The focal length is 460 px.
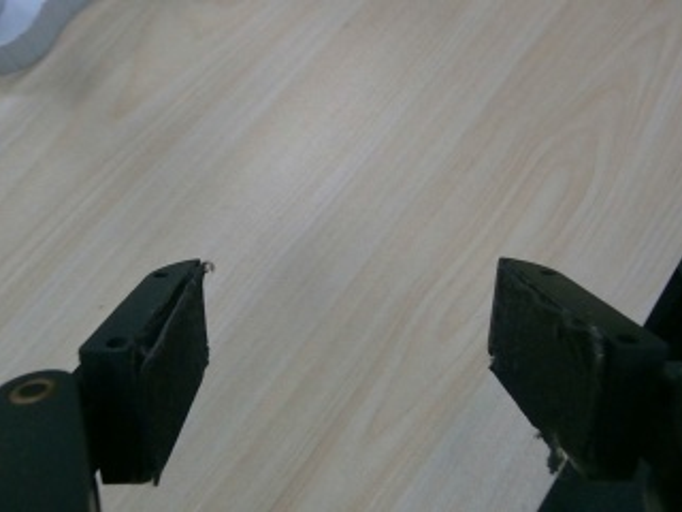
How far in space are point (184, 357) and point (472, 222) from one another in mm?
155

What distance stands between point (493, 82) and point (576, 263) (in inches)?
3.71

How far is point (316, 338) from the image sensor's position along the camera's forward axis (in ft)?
0.616

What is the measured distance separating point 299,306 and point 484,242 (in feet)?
0.279

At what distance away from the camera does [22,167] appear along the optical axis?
7.75 inches

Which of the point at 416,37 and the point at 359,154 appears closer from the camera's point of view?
the point at 359,154

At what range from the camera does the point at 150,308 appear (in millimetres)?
76

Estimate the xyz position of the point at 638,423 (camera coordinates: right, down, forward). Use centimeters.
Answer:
(4.3, 2.4, 6.9)

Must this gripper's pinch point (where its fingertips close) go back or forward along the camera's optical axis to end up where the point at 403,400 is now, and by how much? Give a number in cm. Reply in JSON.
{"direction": "forward", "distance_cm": 7.0}

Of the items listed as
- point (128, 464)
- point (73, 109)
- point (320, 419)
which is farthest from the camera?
point (73, 109)

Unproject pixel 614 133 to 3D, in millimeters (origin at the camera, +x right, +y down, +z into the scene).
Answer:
(129, -58, 225)

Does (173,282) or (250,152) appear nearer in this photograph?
(173,282)

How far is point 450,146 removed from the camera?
0.216 m

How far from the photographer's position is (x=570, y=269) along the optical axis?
0.204 metres

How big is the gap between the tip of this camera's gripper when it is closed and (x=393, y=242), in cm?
9.1

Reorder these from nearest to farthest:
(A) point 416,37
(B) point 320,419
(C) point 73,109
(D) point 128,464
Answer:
(D) point 128,464 → (B) point 320,419 → (C) point 73,109 → (A) point 416,37

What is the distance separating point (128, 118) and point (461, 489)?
0.211 m

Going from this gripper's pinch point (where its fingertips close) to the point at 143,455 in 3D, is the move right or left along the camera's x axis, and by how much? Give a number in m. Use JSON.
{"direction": "left", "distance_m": 0.032}

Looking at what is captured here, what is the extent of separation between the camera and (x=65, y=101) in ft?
0.680

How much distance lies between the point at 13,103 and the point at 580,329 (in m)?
0.245

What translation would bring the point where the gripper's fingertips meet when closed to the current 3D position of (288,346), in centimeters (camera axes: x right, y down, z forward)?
(-2.4, 2.9, 7.2)

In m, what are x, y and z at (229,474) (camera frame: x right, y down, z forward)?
(-0.042, 0.082, 0.171)

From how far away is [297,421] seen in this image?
7.03 inches

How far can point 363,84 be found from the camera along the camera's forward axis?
0.222 meters

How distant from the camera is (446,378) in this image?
0.616ft

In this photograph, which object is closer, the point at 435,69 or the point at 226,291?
the point at 226,291

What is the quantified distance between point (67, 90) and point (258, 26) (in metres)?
0.097
